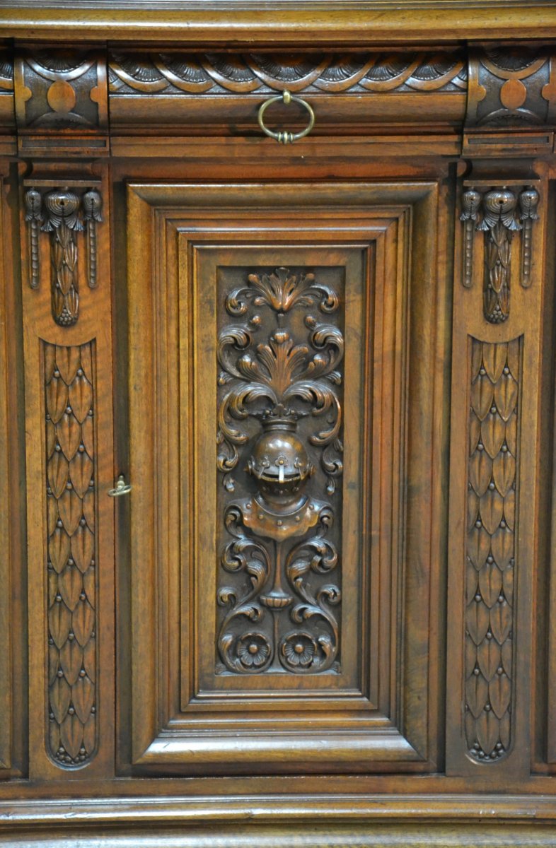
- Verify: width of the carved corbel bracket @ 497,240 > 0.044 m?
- yes
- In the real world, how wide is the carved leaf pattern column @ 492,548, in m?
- about 0.04 m
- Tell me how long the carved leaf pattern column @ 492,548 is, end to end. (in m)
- about 0.40 m
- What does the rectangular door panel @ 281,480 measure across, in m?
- about 0.29 m
